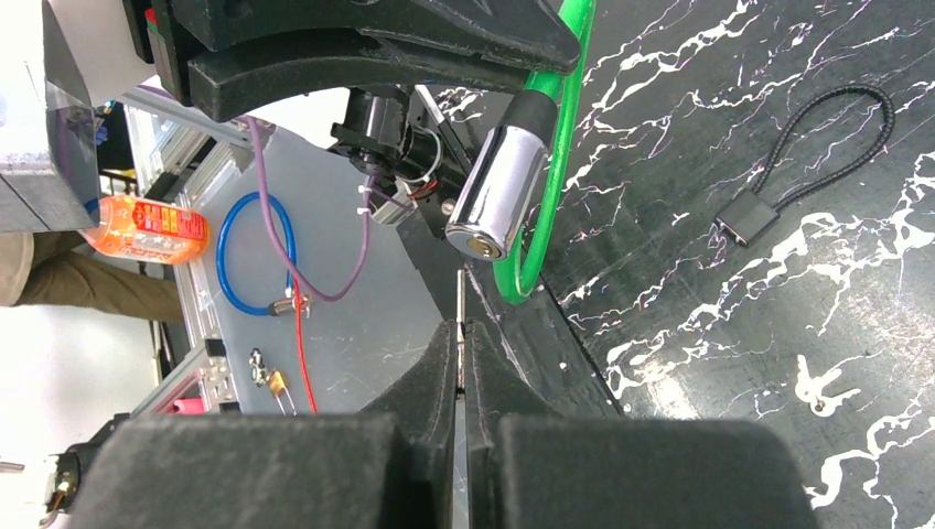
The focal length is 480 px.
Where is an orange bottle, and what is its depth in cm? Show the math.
Location: (150, 231)
Edges: (140, 260), (153, 201)
Size in pixels = √((153 − 140)² + (260 − 201)²) = 60 px
True size ≈ 9.6 cm
Depth = focal length × true size ÷ size in pixels = 480 × 9.6 ÷ 60 = 76.8 cm
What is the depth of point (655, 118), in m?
0.432
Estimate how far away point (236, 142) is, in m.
0.771
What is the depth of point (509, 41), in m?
0.151
